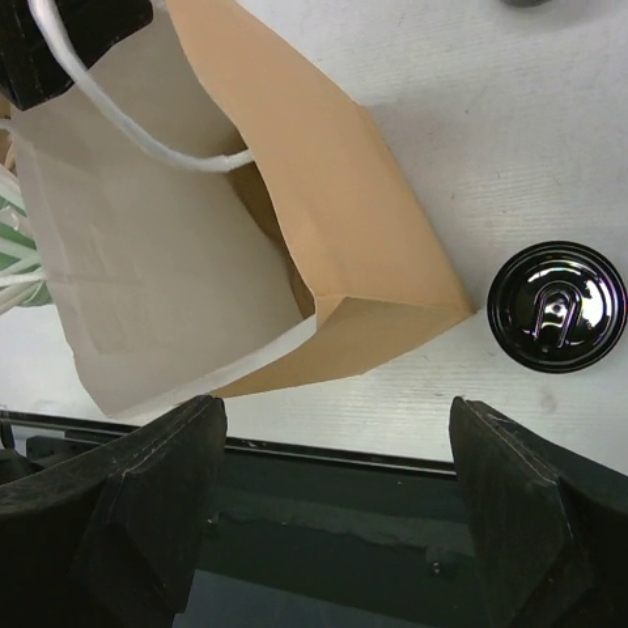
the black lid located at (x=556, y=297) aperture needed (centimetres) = 8.9
